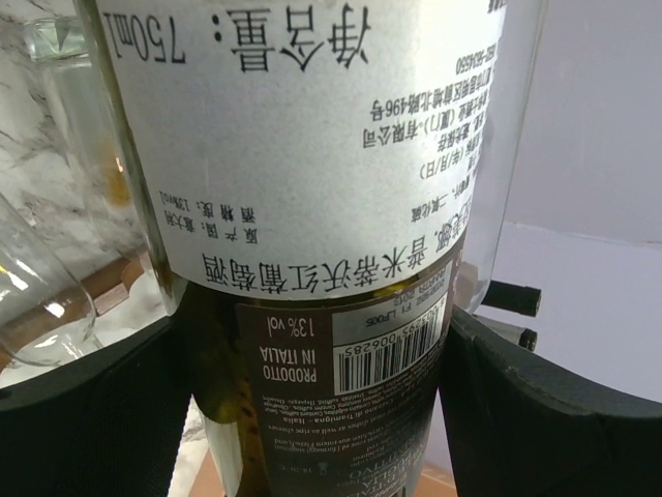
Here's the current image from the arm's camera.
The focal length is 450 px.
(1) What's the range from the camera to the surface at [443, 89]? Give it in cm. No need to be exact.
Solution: Looks like 6 cm.
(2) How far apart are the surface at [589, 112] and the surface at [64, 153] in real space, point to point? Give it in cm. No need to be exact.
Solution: Roughly 57 cm.
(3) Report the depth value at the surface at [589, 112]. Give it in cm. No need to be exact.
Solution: That's 55 cm.
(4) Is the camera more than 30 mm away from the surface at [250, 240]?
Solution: Yes
